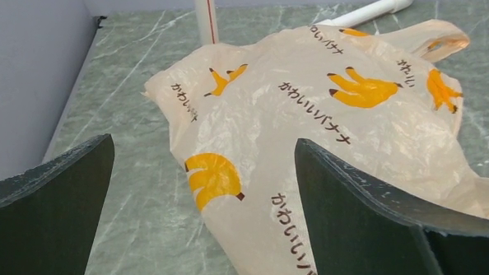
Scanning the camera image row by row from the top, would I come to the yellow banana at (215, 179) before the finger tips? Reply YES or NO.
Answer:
NO
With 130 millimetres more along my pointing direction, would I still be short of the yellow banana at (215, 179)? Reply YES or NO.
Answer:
NO
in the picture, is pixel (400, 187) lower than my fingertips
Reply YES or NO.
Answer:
YES
